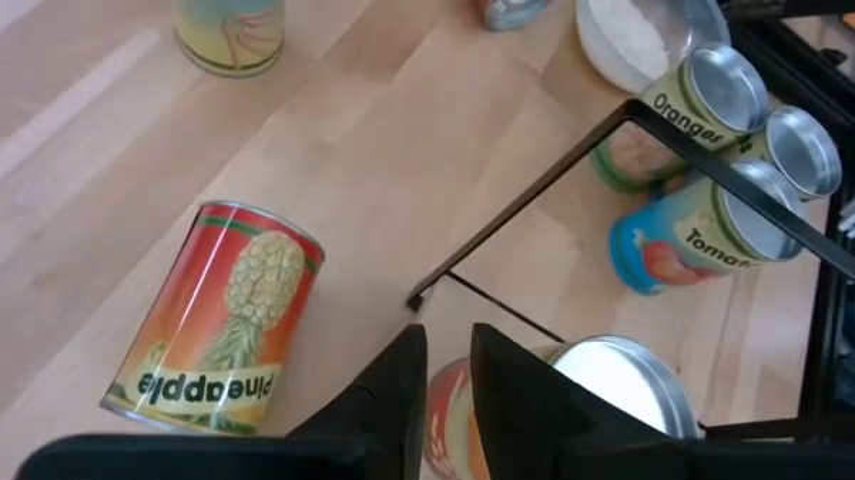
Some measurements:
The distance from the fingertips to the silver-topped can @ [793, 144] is 34cm.
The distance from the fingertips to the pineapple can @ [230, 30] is 24cm.
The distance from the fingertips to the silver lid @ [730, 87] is 31cm.
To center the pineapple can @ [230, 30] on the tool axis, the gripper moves 11cm left and 9cm up.
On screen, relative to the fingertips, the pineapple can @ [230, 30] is higher.
